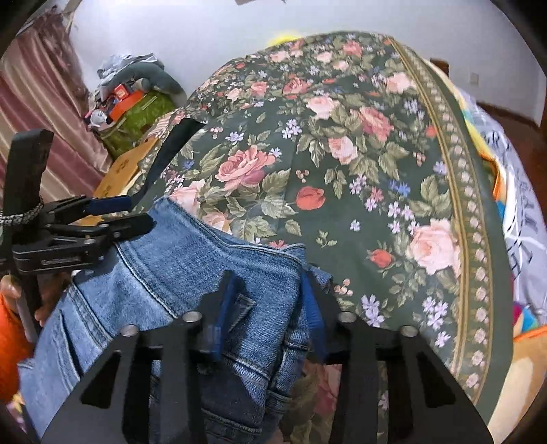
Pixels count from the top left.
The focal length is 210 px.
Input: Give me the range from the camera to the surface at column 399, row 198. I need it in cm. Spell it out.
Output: nineteen centimetres
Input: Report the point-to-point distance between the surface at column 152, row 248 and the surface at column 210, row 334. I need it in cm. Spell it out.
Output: ten centimetres
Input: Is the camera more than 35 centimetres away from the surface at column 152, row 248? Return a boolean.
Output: false
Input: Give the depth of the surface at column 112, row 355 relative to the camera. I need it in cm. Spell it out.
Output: five centimetres
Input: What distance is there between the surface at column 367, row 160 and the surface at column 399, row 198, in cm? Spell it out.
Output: six centimetres
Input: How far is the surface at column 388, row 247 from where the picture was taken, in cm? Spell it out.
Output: seventeen centimetres
